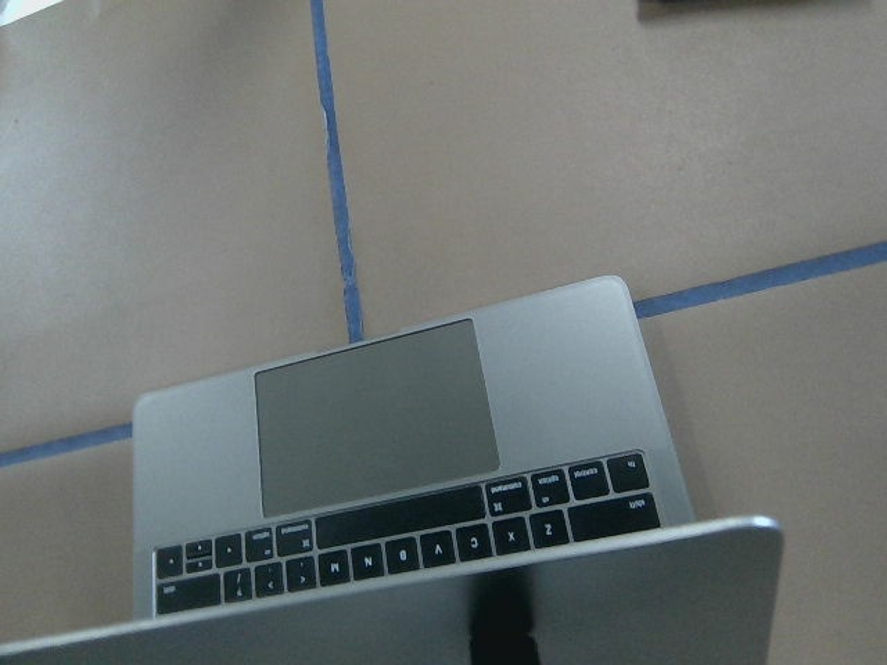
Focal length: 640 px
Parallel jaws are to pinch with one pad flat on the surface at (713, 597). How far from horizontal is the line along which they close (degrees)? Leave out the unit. 30
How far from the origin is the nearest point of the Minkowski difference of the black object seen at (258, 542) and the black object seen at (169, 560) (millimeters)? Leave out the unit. 41
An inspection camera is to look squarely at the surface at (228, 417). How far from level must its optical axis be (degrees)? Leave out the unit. 90
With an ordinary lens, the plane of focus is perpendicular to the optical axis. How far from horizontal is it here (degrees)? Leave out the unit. 24
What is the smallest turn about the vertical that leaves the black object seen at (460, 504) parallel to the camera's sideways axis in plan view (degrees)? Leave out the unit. 10
